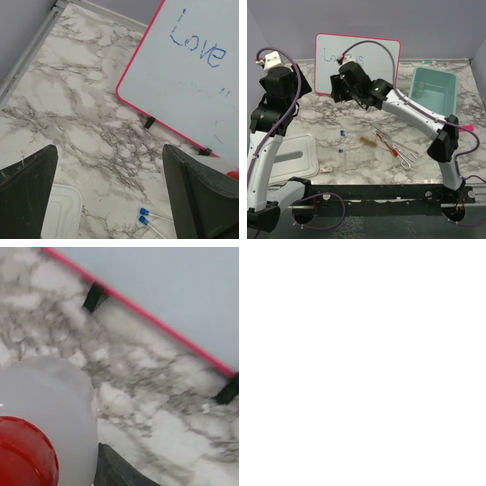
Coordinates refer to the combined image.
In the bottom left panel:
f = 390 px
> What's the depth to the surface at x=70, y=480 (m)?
0.129 m.
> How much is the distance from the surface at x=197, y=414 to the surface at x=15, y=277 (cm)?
23.8 cm.
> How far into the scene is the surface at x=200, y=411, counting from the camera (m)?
0.389 m.
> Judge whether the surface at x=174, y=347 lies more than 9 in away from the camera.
Yep.
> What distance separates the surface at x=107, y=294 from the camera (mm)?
396 mm.
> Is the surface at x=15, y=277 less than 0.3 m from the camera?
Nope.
